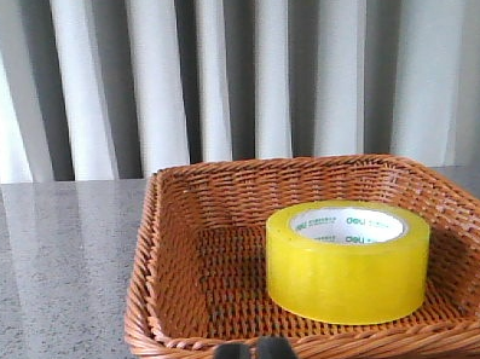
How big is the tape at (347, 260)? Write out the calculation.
Physical span: about 10.4 cm
Opposite edges: (266, 262), (426, 262)
Span in the image = 426 - 266 = 160 px
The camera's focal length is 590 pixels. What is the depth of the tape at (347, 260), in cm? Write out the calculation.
Depth = focal length * physical span / span in the image = 590 * 10.4 / 160 = 38.4 cm
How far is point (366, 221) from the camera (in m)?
0.441
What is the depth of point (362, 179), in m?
0.564
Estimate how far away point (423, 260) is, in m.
0.382
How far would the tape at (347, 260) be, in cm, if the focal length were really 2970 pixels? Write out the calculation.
Depth = focal length * physical span / span in the image = 2970 * 10.4 / 160 = 193.1 cm
